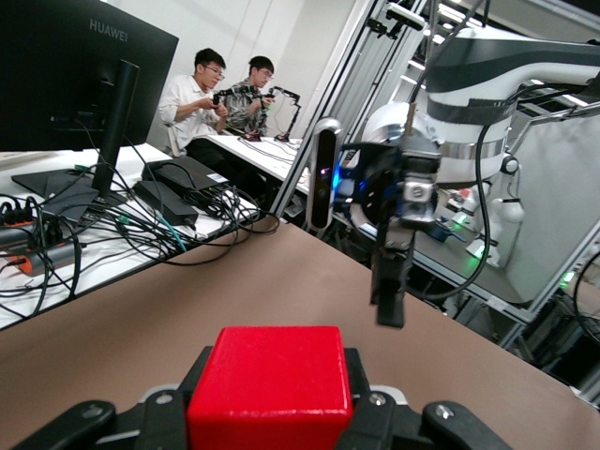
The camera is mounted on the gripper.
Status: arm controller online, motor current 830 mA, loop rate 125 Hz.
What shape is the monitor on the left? The monitor is a flat rectangle.
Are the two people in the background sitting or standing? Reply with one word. Sitting
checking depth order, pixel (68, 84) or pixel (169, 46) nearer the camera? pixel (68, 84)
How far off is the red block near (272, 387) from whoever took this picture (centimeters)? about 11.0 centimetres
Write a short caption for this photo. Robot gripper at work in a lab
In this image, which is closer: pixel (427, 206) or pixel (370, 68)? pixel (427, 206)
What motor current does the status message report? The reported motor current is 830 mA.
